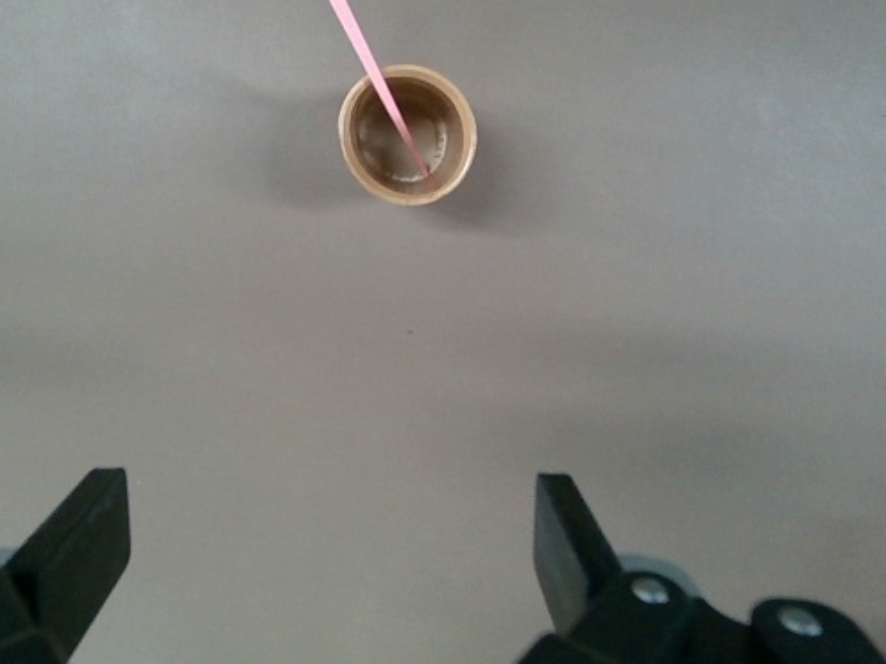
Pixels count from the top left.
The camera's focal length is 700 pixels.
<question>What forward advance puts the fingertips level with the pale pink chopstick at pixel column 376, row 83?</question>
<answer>253 mm.</answer>
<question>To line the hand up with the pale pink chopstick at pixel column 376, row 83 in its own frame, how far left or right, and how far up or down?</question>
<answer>Right: 9 mm, then up: 120 mm.</answer>
